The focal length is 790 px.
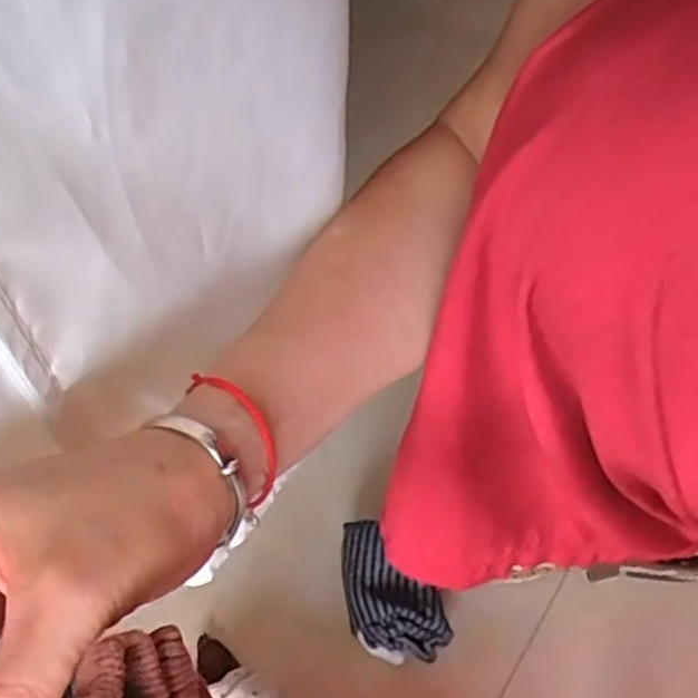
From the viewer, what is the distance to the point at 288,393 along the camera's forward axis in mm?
274

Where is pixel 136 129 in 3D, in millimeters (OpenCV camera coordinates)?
(-61, -60, 231)

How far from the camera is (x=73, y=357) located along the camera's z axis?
254 mm

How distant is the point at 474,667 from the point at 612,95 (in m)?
0.408

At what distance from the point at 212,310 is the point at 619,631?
40.0 centimetres

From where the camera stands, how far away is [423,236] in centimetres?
32.8

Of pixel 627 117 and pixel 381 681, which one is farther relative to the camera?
pixel 381 681

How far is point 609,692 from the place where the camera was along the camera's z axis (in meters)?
0.514

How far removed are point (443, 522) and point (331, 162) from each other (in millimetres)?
190

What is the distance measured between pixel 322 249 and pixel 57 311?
0.384 feet

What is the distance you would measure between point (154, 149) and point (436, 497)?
22.0 centimetres

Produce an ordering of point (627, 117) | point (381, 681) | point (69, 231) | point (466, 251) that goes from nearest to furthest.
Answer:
point (627, 117) < point (69, 231) < point (466, 251) < point (381, 681)

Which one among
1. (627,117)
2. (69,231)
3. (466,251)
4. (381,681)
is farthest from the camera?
(381,681)

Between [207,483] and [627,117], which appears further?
[207,483]

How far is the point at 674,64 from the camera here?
203mm

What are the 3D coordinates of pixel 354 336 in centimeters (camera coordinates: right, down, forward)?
(0.1, -0.3, 30.5)

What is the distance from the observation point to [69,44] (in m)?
0.196

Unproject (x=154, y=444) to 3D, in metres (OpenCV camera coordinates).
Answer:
(-0.060, 0.030, 0.236)

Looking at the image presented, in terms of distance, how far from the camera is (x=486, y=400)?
1.138ft

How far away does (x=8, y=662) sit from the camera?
193 millimetres

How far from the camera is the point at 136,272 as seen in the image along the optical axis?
0.858 ft

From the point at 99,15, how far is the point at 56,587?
14.1 cm

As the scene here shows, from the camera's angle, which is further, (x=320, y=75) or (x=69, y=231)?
(x=320, y=75)
